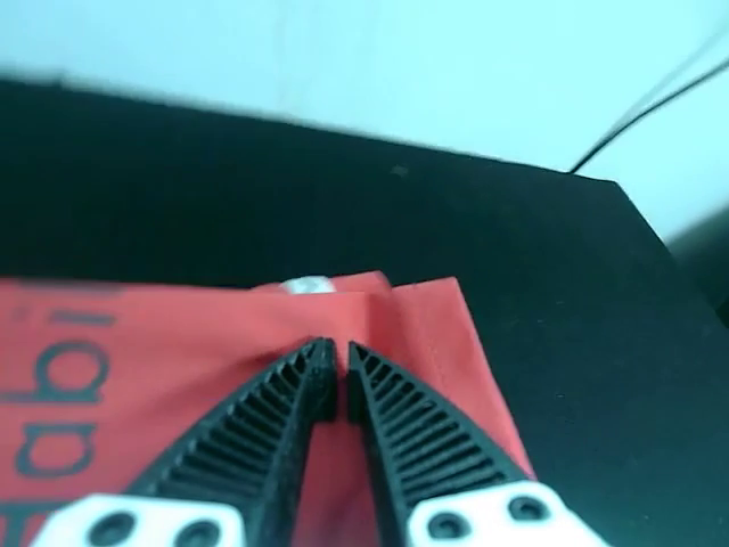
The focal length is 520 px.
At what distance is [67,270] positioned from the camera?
160 millimetres

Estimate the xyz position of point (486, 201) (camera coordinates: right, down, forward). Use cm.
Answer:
(6.6, -3.3, 26.8)

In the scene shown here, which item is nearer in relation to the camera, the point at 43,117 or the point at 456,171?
the point at 43,117

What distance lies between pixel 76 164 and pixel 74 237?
3.3 centimetres

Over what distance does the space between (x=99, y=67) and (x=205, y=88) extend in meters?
0.04

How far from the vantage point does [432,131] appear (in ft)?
0.93

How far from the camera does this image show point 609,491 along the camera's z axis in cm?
18.7

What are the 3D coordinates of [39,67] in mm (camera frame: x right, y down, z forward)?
(-127, -79, 206)

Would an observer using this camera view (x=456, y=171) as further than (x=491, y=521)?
Yes

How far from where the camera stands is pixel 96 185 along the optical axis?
0.598 feet

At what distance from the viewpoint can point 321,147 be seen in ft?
0.80

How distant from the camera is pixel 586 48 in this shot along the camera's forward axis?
0.27 metres

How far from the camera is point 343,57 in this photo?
0.768 feet

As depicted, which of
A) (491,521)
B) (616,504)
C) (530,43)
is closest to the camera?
(491,521)

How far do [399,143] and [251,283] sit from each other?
0.13m

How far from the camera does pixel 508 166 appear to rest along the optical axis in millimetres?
297

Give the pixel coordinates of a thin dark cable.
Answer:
[621, 128]

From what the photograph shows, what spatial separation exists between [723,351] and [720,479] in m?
0.08
